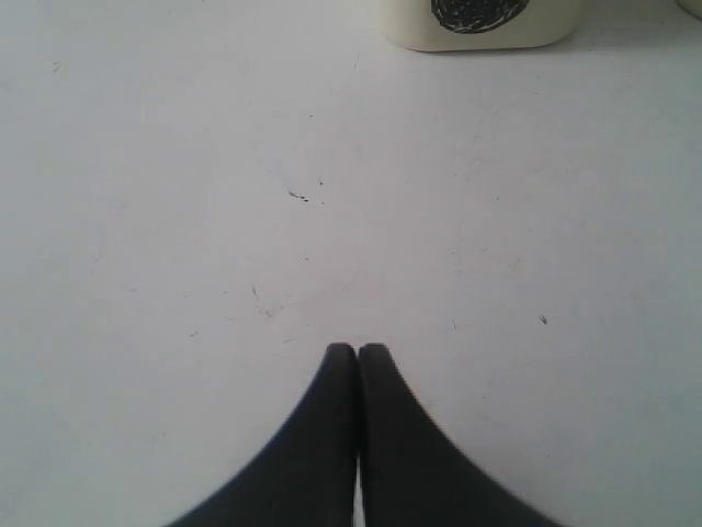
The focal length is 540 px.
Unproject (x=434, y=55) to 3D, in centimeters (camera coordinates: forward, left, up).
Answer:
(41.1, -6.5, 13.9)

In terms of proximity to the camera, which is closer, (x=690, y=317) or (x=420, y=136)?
(x=690, y=317)

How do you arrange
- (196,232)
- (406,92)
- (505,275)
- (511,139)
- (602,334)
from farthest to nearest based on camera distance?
1. (406,92)
2. (511,139)
3. (196,232)
4. (505,275)
5. (602,334)

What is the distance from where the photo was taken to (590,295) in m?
0.254

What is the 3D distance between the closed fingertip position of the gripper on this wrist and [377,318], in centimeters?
13.2

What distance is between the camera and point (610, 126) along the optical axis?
341 mm

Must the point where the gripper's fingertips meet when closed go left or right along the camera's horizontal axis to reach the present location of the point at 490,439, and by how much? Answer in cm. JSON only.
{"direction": "right", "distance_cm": 5.3}

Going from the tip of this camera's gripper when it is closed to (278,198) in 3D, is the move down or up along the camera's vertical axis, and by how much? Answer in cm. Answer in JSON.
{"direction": "up", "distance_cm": 5.6}

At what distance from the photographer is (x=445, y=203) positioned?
30.2 centimetres

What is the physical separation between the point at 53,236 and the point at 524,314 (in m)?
0.253

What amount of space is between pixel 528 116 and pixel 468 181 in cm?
7.7

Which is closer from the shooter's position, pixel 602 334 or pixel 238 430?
pixel 238 430

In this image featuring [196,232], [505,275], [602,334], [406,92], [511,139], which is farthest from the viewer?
[406,92]

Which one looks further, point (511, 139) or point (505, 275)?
point (511, 139)

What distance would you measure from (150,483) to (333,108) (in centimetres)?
25.6

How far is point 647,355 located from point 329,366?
184 mm

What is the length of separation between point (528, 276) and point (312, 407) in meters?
0.199

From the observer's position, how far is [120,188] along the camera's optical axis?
32.8 centimetres

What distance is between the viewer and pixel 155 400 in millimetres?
230

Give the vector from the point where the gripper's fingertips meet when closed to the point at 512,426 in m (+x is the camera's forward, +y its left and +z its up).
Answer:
(0.093, -0.062, -0.041)

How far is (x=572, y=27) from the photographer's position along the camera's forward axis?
40.2 centimetres

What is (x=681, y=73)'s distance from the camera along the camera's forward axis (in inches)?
14.80

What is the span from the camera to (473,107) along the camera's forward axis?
0.364m

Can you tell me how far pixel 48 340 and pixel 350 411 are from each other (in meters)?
0.219

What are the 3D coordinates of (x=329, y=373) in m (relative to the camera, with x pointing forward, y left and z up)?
(0.100, 0.004, -0.025)

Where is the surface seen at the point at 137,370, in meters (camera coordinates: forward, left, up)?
(0.241, 0.094, -0.058)

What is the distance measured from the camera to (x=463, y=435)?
0.695ft
